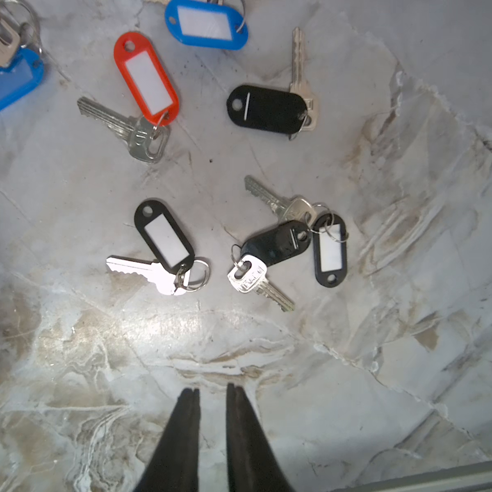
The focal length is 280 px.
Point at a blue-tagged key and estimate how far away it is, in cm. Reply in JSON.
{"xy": [204, 24], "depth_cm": 14.6}
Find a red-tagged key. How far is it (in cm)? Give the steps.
Location: (136, 58)
Opposite edges: (129, 87), (163, 70)
Apparent span = sqrt((163 - 129)^2 + (87 - 70)^2) = 38 px
Physical span: about 2.1 cm
Depth = focal length * physical span / apparent span = 280 * 2.1 / 38 = 15.5 cm
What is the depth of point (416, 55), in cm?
17.2
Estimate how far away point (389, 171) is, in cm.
18.4
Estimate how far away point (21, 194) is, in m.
0.16
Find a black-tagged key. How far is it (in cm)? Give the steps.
Location: (262, 108)
Opposite edges: (227, 102), (305, 116)
Apparent span = sqrt((305 - 227)^2 + (116 - 102)^2) = 79 px
Physical span: about 4.8 cm
Depth = focal length * physical span / apparent span = 280 * 4.8 / 79 = 17.0 cm
